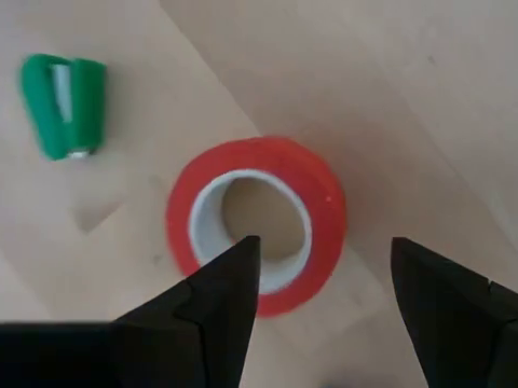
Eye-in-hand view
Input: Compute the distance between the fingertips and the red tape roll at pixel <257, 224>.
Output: 4.3 cm
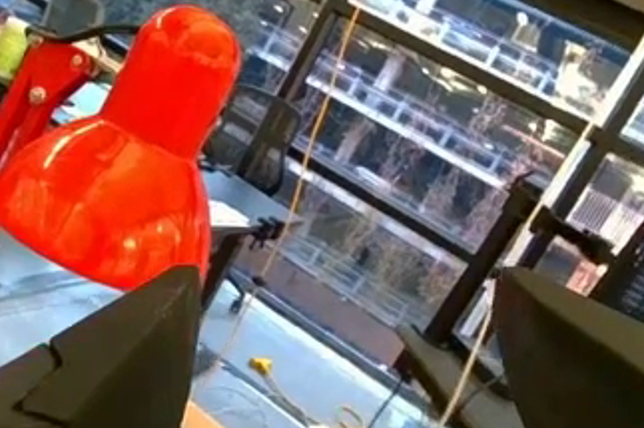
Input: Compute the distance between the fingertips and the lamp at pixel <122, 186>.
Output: 21.6 cm
